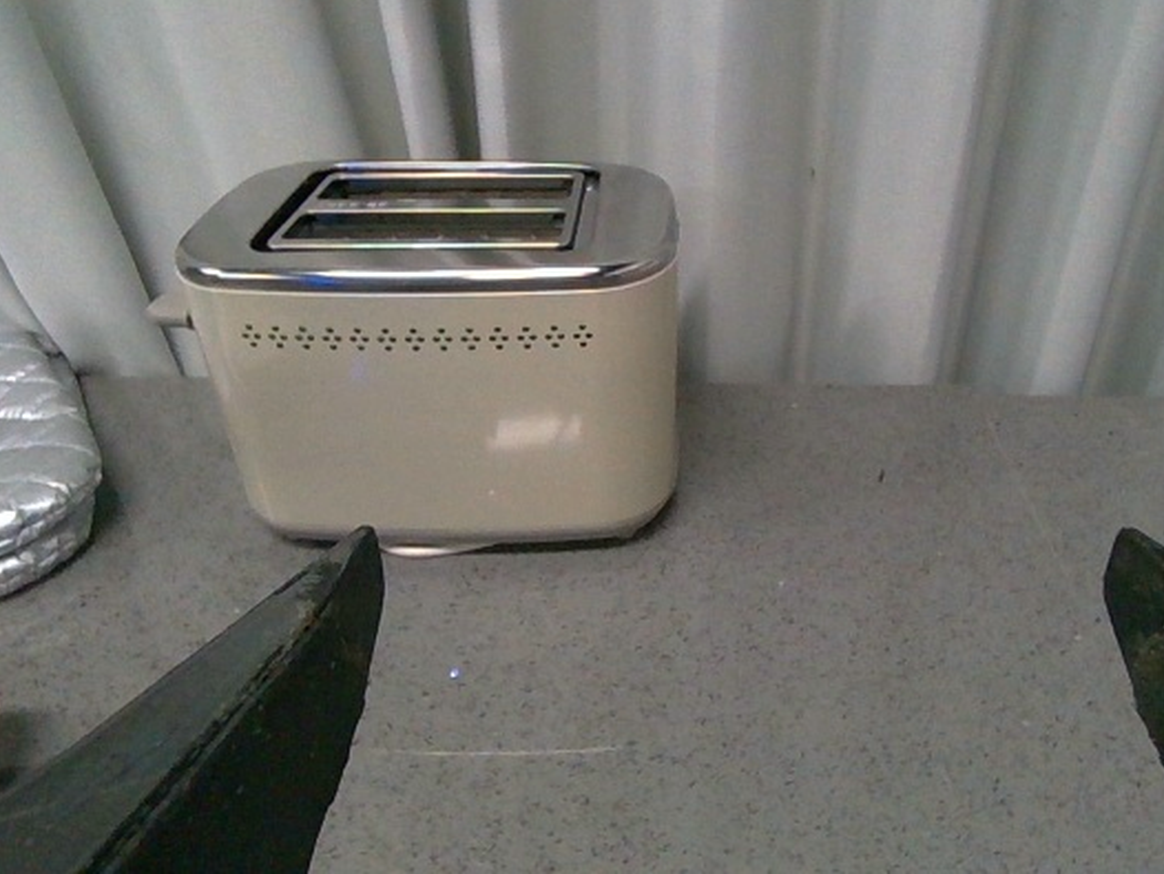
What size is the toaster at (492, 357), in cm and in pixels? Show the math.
Physical size ≈ 23.7 cm
Edge pixels: (206, 357), (676, 357)
Apparent size = 676 - 206 = 470 px
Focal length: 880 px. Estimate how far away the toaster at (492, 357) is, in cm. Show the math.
Depth = focal length × physical size / apparent size = 880 × 23.7 / 470 = 44.4 cm
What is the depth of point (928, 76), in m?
0.56
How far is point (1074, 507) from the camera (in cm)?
54.1
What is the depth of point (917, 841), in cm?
36.0
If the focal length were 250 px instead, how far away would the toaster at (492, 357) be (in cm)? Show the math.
Depth = focal length × physical size / apparent size = 250 × 23.7 / 470 = 12.6 cm
